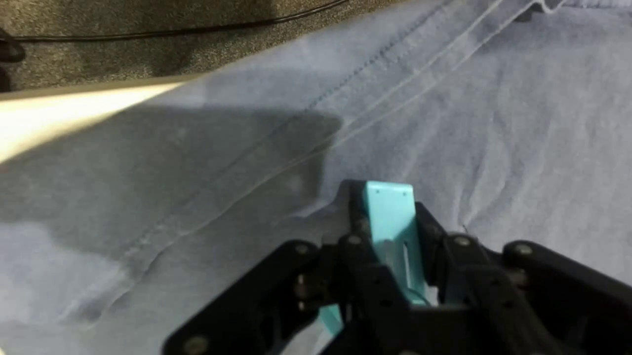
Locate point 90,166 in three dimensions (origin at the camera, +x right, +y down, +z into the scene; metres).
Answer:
(-0.094, -0.005, 0.150)

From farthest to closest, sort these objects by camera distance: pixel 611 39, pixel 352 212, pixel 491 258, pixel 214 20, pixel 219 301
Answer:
pixel 214 20 → pixel 611 39 → pixel 352 212 → pixel 491 258 → pixel 219 301

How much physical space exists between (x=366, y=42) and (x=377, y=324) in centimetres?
12.5

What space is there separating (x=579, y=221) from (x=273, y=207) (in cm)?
18.2

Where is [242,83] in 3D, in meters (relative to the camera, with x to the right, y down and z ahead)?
(-0.032, -0.040, 0.154)

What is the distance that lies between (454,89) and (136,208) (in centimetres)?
15.9

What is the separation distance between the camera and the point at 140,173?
0.154 m

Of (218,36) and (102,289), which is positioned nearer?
(102,289)

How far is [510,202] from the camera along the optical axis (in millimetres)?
200

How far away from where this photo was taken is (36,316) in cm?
16.1

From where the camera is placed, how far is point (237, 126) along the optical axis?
0.517 feet

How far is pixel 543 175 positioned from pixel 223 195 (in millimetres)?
170

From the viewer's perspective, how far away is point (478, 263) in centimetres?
11.1

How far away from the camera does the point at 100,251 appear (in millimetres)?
158

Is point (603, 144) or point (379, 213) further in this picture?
point (603, 144)

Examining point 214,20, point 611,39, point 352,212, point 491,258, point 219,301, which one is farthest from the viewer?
point 214,20

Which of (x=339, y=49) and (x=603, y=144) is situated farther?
(x=603, y=144)

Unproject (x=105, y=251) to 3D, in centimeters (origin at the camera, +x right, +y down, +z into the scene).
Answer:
(-9.3, 3.2, 15.9)

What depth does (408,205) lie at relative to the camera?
0.157m

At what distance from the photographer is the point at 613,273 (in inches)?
9.56

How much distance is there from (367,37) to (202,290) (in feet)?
0.490

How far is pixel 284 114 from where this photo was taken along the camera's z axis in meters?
0.162
